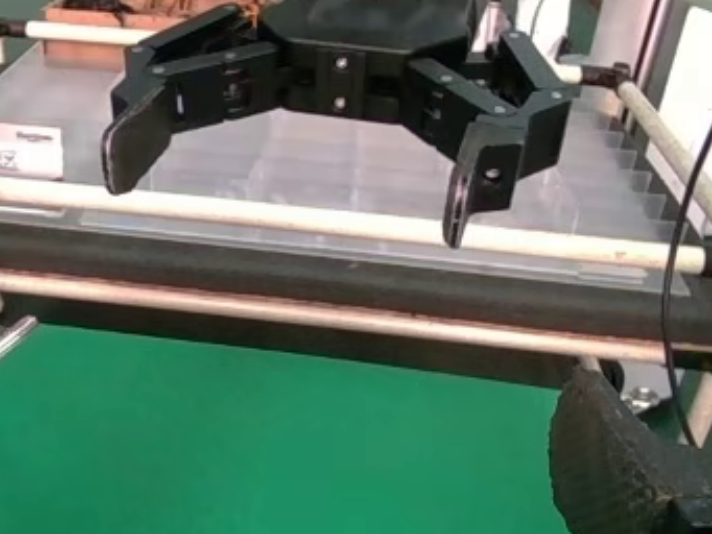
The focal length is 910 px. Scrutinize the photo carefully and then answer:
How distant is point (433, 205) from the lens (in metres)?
1.171

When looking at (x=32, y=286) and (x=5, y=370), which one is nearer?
(x=5, y=370)

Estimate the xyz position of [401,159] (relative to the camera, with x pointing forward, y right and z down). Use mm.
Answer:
(1291, 58, -146)

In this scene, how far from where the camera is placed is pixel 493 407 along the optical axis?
805mm

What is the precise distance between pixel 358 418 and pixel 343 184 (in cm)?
48.5

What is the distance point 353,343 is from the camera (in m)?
1.080

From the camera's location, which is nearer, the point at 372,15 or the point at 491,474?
the point at 372,15

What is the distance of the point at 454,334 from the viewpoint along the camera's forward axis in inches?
40.49

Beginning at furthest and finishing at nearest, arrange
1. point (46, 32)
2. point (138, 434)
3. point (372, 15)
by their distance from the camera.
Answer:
point (46, 32) > point (138, 434) > point (372, 15)

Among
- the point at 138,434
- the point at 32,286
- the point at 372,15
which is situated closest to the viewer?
the point at 372,15

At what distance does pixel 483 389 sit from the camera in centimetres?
83.1

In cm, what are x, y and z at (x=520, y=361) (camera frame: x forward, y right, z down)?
(107.9, 18.5, 11.1)

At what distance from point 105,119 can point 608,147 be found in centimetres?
73.2

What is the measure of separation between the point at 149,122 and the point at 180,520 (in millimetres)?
420

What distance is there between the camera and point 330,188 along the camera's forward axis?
117.7 centimetres

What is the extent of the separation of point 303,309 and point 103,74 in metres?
0.677

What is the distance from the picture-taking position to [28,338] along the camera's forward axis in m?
0.796

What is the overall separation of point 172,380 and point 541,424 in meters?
0.318

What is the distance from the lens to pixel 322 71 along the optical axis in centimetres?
31.3

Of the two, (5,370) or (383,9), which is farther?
(5,370)

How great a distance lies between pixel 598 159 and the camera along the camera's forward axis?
53.91 inches

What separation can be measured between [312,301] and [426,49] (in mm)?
744

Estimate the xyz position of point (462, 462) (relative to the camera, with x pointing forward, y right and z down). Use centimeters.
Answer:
(73.3, 8.3, 15.6)
